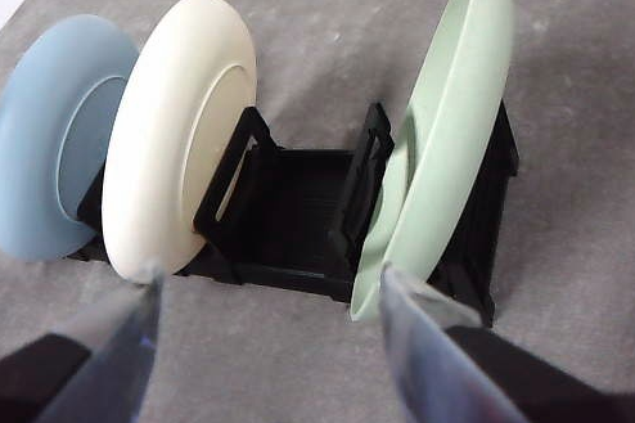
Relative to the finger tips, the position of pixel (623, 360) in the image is lower.
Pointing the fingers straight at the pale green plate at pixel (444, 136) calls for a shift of 2.6 inches right and 0.2 inches up.
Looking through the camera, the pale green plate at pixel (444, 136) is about 8.6 inches away.
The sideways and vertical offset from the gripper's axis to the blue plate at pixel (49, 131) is 5.8 inches left and 1.8 inches down.
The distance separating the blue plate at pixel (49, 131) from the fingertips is 11.7 inches.
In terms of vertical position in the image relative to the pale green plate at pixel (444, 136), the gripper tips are further down.
